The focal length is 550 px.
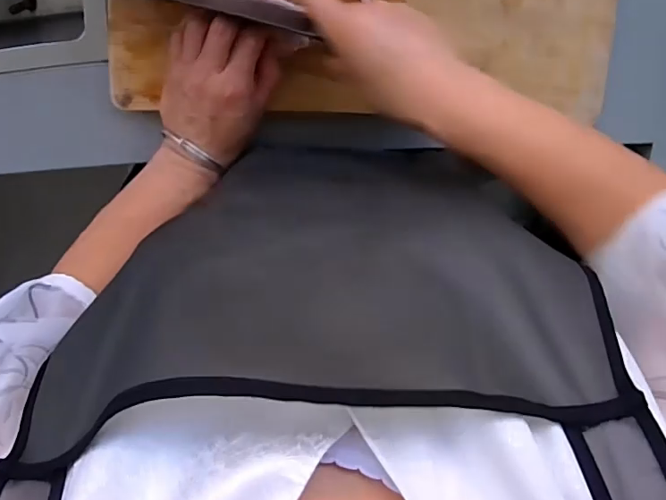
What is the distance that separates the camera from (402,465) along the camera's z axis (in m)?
0.173

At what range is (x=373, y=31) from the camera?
0.318 m

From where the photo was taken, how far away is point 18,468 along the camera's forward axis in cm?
17.9

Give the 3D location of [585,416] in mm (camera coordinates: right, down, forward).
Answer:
(97, 65, 187)

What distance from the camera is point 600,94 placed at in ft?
1.553

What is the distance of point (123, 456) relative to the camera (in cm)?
17.0

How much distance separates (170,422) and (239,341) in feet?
0.131

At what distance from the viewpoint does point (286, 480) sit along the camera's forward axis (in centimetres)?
16.3

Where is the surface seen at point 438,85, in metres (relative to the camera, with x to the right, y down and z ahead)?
(0.063, -0.095, 0.309)

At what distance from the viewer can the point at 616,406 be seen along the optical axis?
0.616 ft

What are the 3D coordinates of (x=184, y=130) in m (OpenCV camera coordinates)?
(-0.108, -0.086, 0.382)

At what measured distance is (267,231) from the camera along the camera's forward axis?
0.829 ft

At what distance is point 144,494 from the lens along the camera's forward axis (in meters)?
0.166

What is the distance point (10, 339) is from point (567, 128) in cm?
33.7
